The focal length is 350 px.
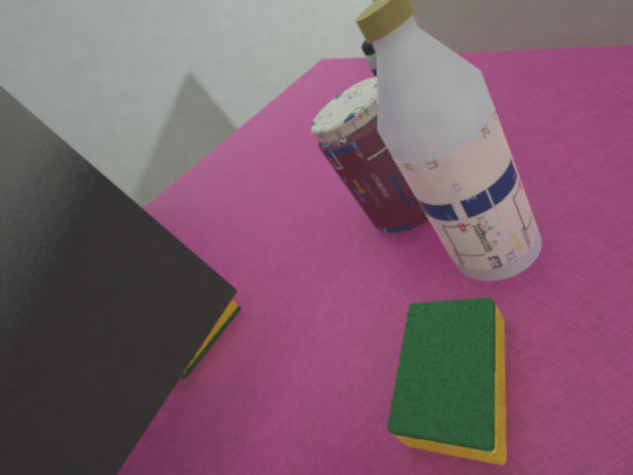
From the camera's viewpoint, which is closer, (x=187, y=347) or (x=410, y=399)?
(x=410, y=399)

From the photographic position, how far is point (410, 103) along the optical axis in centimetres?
20.3

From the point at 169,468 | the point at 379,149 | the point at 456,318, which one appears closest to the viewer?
the point at 456,318

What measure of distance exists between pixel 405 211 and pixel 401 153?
0.139 m

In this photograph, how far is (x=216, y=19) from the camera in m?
2.352

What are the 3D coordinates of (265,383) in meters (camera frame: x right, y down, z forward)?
(-0.050, 0.144, 0.350)

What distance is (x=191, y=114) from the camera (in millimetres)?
2657

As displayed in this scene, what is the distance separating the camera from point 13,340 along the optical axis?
18.7 cm

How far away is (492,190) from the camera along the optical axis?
0.230 metres

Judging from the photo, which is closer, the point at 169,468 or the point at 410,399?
the point at 410,399

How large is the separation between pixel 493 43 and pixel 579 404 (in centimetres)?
101.2

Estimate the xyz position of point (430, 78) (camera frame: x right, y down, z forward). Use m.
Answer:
(0.064, -0.088, 0.197)

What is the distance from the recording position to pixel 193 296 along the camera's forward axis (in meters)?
0.258

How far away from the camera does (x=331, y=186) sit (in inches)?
21.99

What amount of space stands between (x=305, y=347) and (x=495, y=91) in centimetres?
41.0

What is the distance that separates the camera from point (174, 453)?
0.357m

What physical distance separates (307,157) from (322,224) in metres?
0.257
